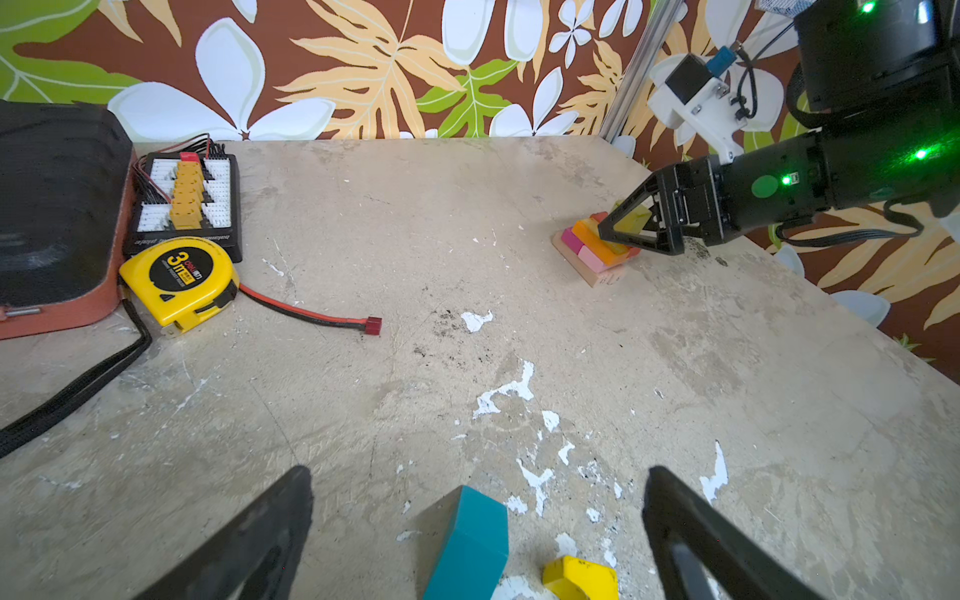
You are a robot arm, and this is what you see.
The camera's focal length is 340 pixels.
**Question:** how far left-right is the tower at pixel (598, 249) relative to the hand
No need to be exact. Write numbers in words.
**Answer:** right: one hundred thirty-two millimetres

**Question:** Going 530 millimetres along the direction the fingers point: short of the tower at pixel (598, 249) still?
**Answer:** nope

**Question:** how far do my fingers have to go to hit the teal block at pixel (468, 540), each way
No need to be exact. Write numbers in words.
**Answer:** left: three millimetres, down: eighty-six millimetres, forward: thirty-five millimetres

